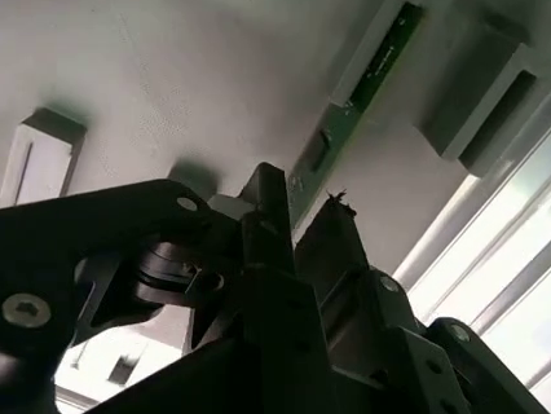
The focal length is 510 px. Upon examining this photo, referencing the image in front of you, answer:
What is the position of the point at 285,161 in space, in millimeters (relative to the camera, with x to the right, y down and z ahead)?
(3, -15, 169)

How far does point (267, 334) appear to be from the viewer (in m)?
0.079

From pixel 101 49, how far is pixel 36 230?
0.088m

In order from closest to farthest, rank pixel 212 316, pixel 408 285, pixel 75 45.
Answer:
pixel 212 316
pixel 75 45
pixel 408 285

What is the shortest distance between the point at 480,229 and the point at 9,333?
0.170m

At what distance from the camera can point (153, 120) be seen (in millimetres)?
163

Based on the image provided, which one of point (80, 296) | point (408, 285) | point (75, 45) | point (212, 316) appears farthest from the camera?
point (408, 285)

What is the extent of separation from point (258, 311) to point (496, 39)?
4.26 inches

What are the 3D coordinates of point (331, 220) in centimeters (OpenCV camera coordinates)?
(1.6, 0.4, 14.8)

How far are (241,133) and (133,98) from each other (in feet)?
0.115

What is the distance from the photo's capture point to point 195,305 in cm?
10.8

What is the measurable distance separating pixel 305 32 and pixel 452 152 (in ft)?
0.178

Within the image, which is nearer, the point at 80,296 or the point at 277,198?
the point at 80,296

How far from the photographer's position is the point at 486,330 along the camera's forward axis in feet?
0.706

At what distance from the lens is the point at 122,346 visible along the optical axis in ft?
0.723

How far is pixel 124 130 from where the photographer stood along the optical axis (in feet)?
0.540

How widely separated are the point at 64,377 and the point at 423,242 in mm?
170

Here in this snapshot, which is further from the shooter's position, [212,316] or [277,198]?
[277,198]

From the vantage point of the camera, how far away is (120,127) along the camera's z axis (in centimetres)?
16.4

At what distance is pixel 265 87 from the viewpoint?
0.159 meters

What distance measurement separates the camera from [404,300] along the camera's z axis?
4.72 inches

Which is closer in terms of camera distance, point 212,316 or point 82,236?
point 82,236

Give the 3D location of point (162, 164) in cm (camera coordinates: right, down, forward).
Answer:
(-3.8, -1.4, 17.0)
